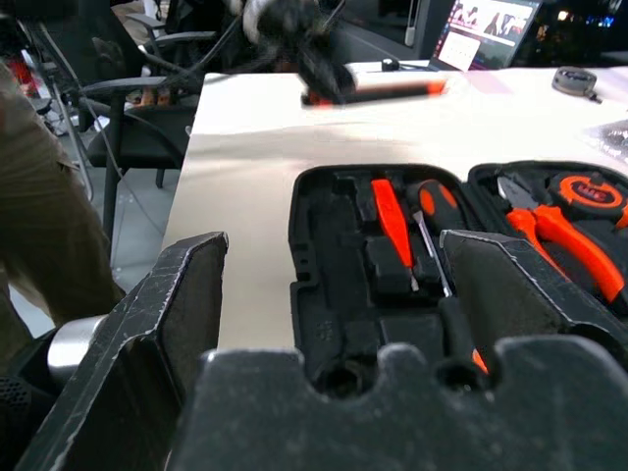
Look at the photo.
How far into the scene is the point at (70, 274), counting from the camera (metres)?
0.750 metres or so.
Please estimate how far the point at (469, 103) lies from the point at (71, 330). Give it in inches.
Best guess: 22.6 inches.
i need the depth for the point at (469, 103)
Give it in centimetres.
56.0 centimetres from the camera.
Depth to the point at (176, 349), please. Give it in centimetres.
I'd say 6.3 centimetres.
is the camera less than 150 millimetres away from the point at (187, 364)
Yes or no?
yes
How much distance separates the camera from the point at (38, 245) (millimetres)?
That's 674 millimetres.
